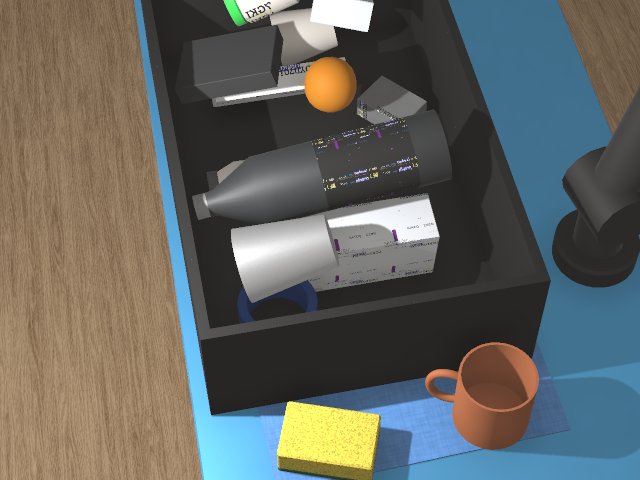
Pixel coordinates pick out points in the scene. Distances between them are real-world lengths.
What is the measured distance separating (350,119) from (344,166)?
0.981 feet

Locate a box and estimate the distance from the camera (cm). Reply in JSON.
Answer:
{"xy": [229, 64], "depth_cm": 176.2}

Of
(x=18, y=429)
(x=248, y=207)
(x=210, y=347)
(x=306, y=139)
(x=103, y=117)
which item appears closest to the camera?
(x=210, y=347)

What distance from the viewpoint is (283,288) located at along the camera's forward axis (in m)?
1.584

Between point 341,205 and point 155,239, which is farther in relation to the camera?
point 155,239

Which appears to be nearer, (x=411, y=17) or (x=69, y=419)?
(x=411, y=17)

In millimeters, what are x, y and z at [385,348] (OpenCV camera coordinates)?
(76, 126, 1565)

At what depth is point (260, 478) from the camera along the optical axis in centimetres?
156.2

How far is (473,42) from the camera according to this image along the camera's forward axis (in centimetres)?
197.7

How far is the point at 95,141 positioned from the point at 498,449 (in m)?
1.350

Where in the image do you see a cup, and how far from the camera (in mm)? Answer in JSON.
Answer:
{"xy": [282, 254], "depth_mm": 1557}

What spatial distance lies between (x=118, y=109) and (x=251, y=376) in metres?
1.285

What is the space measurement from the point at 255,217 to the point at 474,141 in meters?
0.310

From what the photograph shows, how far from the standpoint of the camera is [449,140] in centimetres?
185.6

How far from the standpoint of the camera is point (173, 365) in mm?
2367

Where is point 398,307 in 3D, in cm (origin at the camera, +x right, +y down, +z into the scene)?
(8.8, 7.5, 149.9)

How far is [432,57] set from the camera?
1.878 m

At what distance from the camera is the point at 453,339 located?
1579 mm

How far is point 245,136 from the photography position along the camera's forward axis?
1.864 meters
